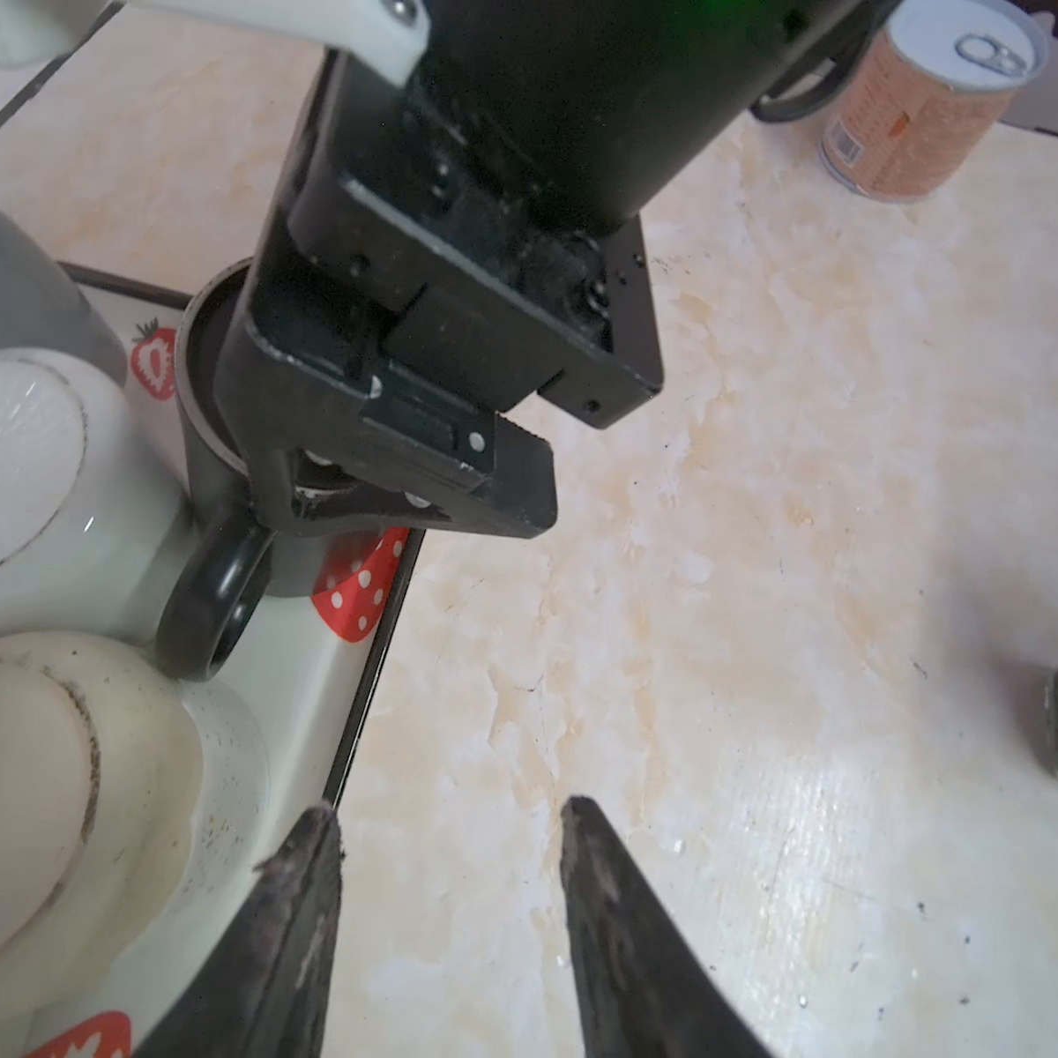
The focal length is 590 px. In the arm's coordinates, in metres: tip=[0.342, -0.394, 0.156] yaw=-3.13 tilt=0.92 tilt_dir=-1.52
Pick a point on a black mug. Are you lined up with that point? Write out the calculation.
Black mug: pixel (249, 563)
Spot straight below the gripper: (458, 828)
Offset right in the picture ≈ -0.055 m
Offset up in the picture ≈ 0.064 m
Picture right, in the arm's axes = (cos(yaw), sin(yaw)) = (cos(-3.13), sin(-3.13)) = (-1.000, -0.012)
Picture up, in the arm's axes = (-sin(yaw), cos(yaw)) = (0.012, -1.000)
Move = offset right · picture right + offset up · picture up = -0.055 · (-1.000, -0.012) + 0.064 · (0.012, -1.000) = (0.056, -0.063) m
New position = tip + move = (0.342, -0.394) + (0.056, -0.063) = (0.398, -0.457) m
Length of the move = √(0.056² + (-0.063)²) = 0.084 m
Lined up (within 0.02 m)? 0.084 ≥ 0.02, so no
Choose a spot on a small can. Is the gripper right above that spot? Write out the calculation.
Small can: pixel (955, 56)
Spot straight below the gripper: (458, 828)
Offset right in the picture ≈ 0.256 m
Offset up in the picture ≈ 0.320 m
Picture right, in the arm's axes = (cos(yaw), sin(yaw)) = (cos(-3.13), sin(-3.13)) = (-1.000, -0.012)
Picture up, in the arm's axes = (-sin(yaw), cos(yaw)) = (0.012, -1.000)
Move = offset right · picture right + offset up · picture up = 0.256 · (-1.000, -0.012) + 0.320 · (0.012, -1.000) = (-0.252, -0.323) m
New position = tip + move = (0.342, -0.394) + (-0.252, -0.323) = (0.090, -0.717) m
Length of the move = √((-0.252)² + (-0.323)²) = 0.410 m
Lined up (within 0.02 m)? 0.410 ≥ 0.02, so no
